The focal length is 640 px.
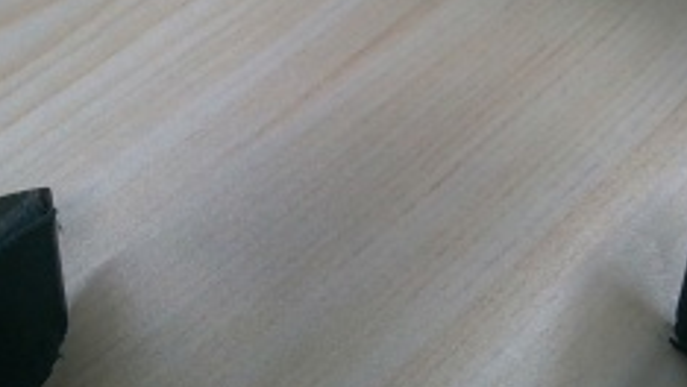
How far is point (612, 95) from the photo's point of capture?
0.420 ft

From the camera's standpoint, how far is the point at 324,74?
12.7 centimetres

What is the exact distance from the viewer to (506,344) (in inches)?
4.25

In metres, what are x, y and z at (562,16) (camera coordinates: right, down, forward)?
(0.046, -0.038, 0.135)

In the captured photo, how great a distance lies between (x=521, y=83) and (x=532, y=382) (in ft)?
0.189

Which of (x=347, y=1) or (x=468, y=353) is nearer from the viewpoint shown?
(x=468, y=353)

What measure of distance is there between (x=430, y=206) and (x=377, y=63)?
0.106 feet

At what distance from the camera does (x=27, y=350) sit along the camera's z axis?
77 millimetres

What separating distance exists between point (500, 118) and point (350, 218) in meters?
0.036

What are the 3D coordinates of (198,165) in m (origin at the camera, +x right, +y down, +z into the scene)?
(-0.027, -0.005, 0.118)

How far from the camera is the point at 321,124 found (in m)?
0.123

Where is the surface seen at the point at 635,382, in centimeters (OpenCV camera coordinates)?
(4.7, 3.1, 10.7)

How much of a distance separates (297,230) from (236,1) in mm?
53

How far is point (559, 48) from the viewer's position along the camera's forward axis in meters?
0.132

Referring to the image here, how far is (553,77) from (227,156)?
6.7 cm

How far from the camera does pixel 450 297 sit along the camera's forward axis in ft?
0.363

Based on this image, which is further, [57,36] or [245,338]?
[57,36]

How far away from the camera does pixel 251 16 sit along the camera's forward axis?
132 mm

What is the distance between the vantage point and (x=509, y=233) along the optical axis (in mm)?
116

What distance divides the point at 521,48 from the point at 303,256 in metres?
0.063

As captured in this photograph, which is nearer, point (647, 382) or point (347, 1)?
point (647, 382)
